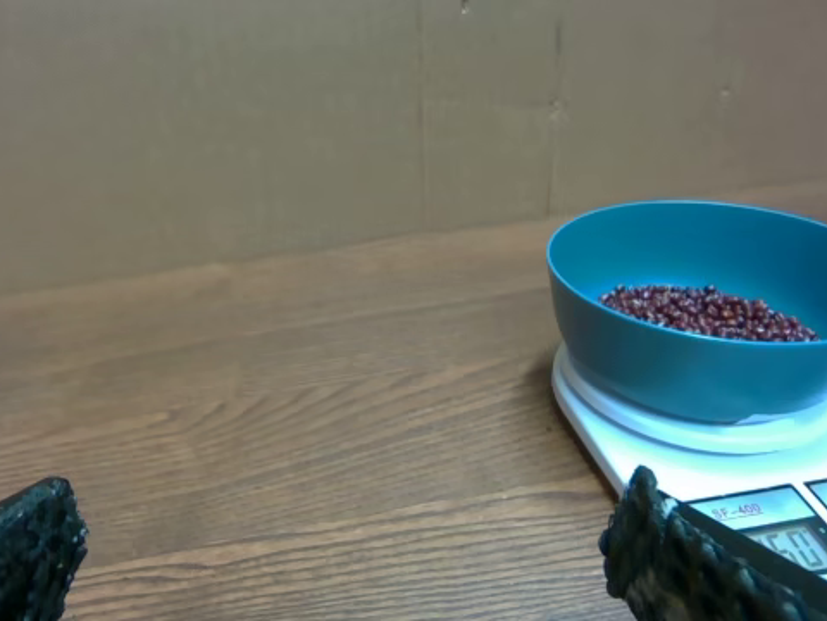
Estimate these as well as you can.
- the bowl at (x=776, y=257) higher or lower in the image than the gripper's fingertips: higher
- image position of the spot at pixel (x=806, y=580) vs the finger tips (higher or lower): lower
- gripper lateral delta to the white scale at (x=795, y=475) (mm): 215 right
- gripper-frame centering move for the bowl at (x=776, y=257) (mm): 259 right, then 48 down
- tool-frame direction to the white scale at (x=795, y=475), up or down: down
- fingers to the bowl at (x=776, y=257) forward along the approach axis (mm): 251
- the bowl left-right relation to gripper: right
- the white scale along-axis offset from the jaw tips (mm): 138
